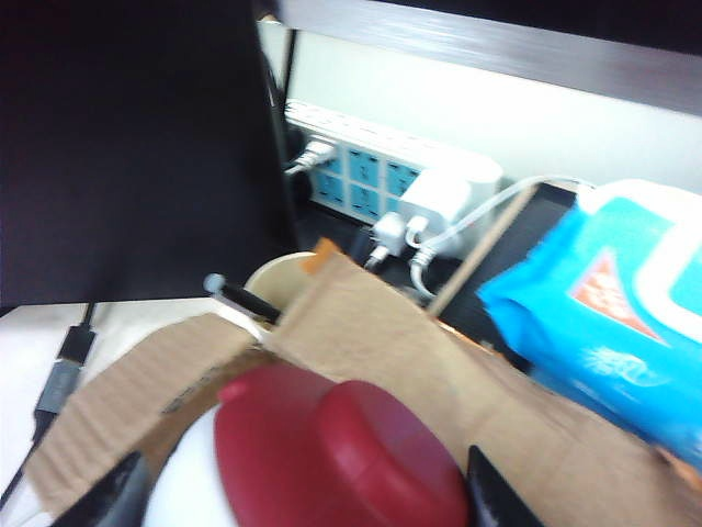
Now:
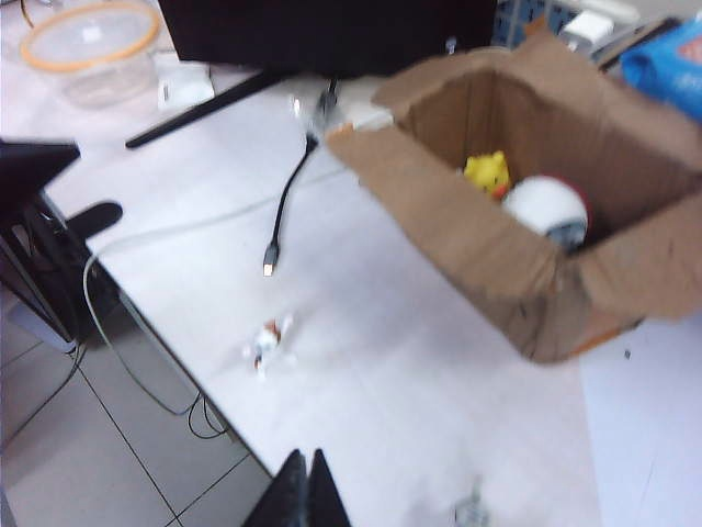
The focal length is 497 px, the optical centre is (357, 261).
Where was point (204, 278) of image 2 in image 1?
out of view
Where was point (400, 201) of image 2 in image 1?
out of view
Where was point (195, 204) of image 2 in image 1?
out of view
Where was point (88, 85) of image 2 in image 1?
out of view
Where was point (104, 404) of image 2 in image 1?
out of view
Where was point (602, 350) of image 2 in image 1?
out of view
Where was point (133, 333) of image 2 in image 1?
out of view
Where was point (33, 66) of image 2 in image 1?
out of view
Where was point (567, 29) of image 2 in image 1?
[407, 200]
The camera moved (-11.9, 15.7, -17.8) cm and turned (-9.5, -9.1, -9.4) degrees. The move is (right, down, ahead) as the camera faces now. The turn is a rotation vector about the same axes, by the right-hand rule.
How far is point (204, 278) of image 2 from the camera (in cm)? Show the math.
In image 1: out of view, so can't triangulate
Depth ~ 46.7 cm
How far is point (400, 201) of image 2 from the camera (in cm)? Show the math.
In image 1: out of view, so can't triangulate
Depth ~ 34.4 cm
